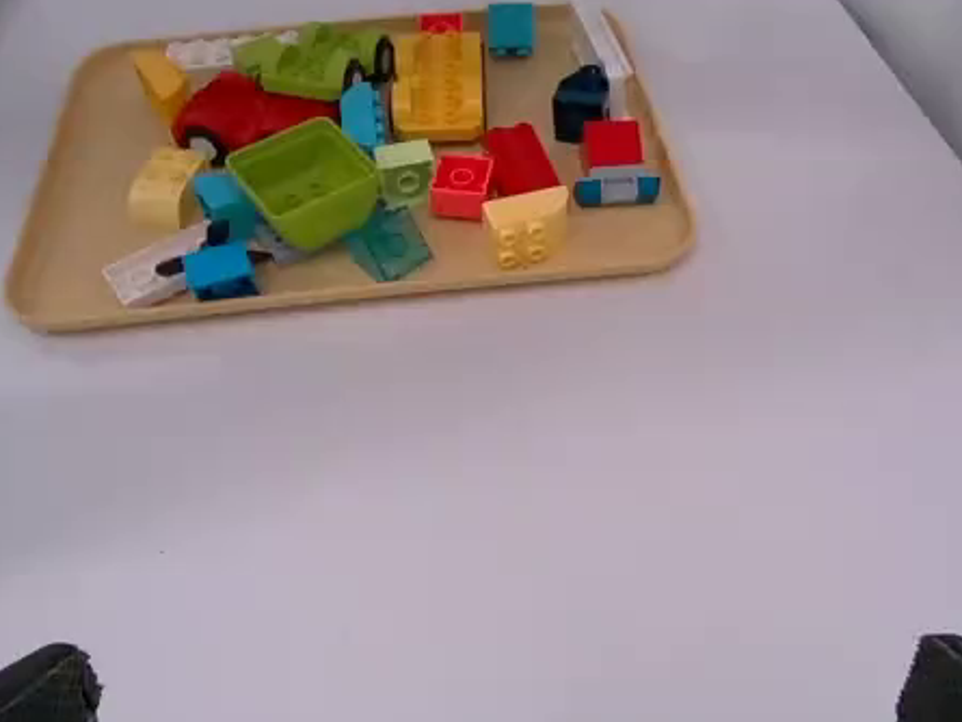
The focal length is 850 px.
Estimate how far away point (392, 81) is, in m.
0.559
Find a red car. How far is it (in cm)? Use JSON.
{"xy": [230, 113], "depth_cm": 51.3}
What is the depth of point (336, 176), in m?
0.477
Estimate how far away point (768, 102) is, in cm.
56.2
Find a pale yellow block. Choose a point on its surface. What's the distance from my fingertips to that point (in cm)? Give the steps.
Where the fingertips would meet: pixel (506, 688), depth ≈ 9.5 cm
Pale yellow block: pixel (528, 225), depth ≈ 45.0 cm
Ahead = object depth − fingertip depth = 45.0 − 9.5 = 35.5 cm
Right of the fingertips ≈ 1.4 cm
Down from the fingertips ≈ -11.5 cm
Total distance = √(ahead² + right² + down²) = √(35.5² + 1.4² + (-11.5)²) = 37.3 cm
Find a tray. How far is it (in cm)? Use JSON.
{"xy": [76, 232], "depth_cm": 49.3}
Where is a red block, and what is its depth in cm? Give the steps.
Position in the image: (524, 167)
Opposite edges: (496, 164), (546, 152)
Span in pixels = √((546 − 496)² + (164 − 152)²) = 51 px
True span ≈ 3.0 cm
Distance from the camera = focal length × true span ÷ span in pixels = 850 × 3.0 ÷ 51 = 50.0 cm
